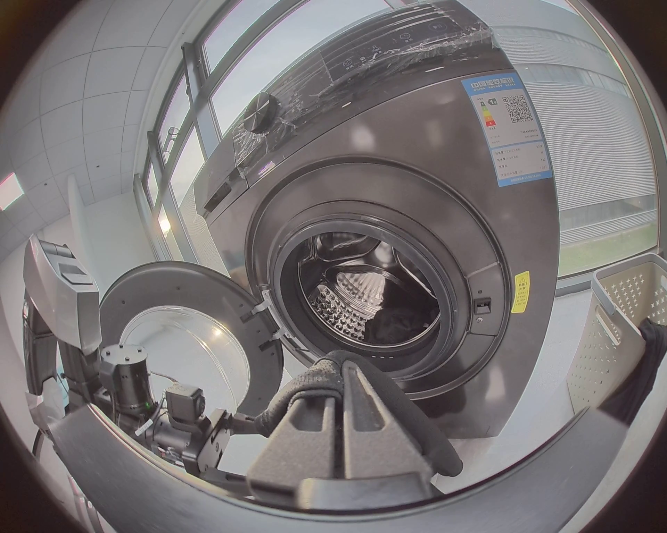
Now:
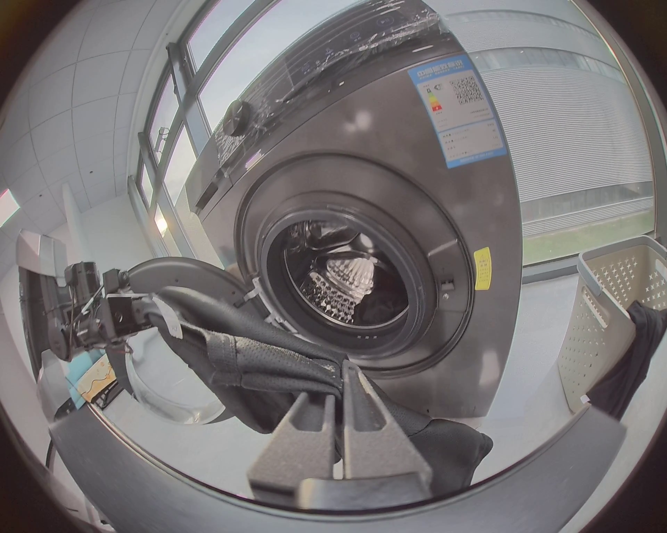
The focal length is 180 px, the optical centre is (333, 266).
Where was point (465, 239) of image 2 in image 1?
[507, 262]
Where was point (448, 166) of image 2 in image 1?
[499, 185]
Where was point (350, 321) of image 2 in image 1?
[361, 338]
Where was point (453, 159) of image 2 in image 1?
[504, 177]
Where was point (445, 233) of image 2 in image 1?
[487, 254]
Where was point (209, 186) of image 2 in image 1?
[221, 187]
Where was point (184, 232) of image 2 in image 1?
[187, 234]
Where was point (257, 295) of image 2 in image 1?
[267, 308]
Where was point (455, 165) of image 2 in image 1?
[506, 184]
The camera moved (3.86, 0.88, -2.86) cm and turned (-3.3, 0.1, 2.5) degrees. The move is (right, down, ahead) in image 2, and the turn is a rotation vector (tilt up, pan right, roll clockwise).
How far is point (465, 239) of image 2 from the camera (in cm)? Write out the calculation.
Same point in image 1: (507, 262)
Lens distortion: too large to triangulate
Depth by eye: about 17.7 cm
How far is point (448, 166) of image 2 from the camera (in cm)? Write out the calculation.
Same point in image 1: (499, 185)
Lens distortion: too large to triangulate
Depth by eye: about 15.0 cm
